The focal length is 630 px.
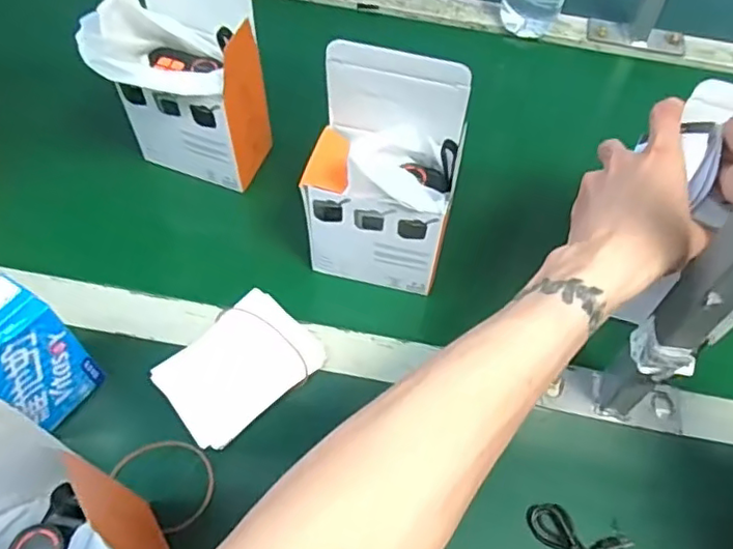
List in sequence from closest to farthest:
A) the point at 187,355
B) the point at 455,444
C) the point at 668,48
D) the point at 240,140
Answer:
1. the point at 455,444
2. the point at 187,355
3. the point at 240,140
4. the point at 668,48

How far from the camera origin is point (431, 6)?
2.269 ft

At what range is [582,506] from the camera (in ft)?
1.424

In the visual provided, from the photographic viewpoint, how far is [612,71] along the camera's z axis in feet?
2.270

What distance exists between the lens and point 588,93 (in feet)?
2.319

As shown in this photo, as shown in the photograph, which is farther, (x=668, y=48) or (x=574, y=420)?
(x=668, y=48)

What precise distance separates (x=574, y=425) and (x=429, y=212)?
0.192 m

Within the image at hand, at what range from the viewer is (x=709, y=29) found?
30.22 inches

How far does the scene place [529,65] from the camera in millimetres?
690

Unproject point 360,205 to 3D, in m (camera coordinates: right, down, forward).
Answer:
(-0.004, -0.048, 0.439)

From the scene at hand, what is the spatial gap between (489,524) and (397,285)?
19.2 centimetres

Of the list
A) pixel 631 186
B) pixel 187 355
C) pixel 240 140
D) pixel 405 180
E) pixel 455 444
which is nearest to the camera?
pixel 455 444

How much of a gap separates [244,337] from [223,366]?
0.026 metres

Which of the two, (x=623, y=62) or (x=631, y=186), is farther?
(x=623, y=62)

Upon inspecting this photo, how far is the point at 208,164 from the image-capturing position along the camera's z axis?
55.4 cm

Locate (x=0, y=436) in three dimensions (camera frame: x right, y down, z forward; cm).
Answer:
(-15.8, 7.0, 28.1)

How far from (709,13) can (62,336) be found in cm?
79.7

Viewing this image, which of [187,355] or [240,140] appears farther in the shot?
[240,140]

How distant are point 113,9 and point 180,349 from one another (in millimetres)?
252

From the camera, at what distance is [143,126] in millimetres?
539

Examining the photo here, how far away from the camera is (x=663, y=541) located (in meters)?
0.418

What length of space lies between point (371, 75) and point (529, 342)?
0.218 meters

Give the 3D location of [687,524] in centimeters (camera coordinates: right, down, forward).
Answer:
(22.3, 17.4, 42.4)
